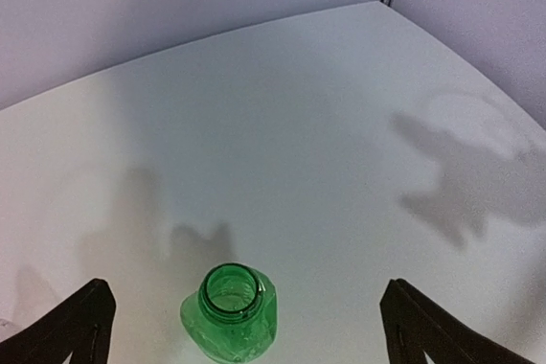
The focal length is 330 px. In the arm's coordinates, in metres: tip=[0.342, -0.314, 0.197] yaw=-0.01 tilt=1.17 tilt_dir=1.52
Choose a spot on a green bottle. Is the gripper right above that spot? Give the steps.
Green bottle: at (228, 316)
Going straight down, the gripper lands at: (236, 327)
Error right in the image ≈ -0.004 m
Error up in the image ≈ 0.004 m
Image right, in the arm's axes = (cos(yaw), sin(yaw)) = (cos(-0.01), sin(-0.01)) = (1.000, -0.010)
Image up, in the arm's axes = (-sin(yaw), cos(yaw)) = (0.010, 1.000)
Move = error right · image right + error up · image up = -0.004 · (1.000, -0.010) + 0.004 · (0.010, 1.000) = (-0.004, 0.004) m
Target = tip + move = (0.342, -0.314) + (-0.004, 0.004) = (0.338, -0.310) m
Length of the move = √((-0.004)² + 0.004²) = 0.006 m
Lined up (within 0.02 m)? 0.006 < 0.02, so yes
